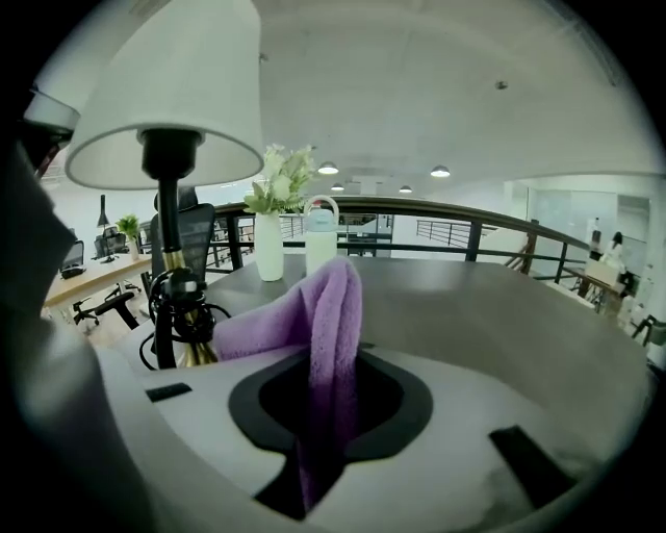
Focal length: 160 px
* **the purple fleecy cloth at column 325, row 313 z distance from camera:** 0.09 m
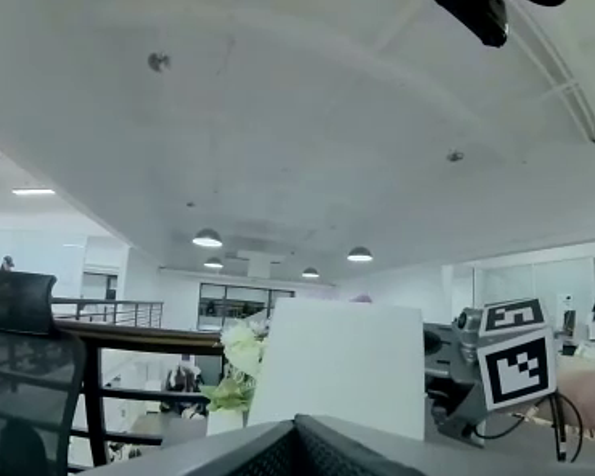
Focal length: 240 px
* **the spot at pixel column 211, row 343 z distance from camera:** 0.72 m
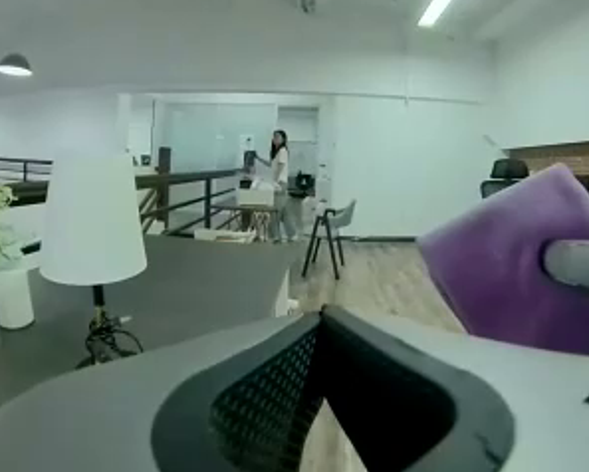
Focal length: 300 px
* **the spot at pixel column 373, row 98 z distance from camera:** 3.80 m
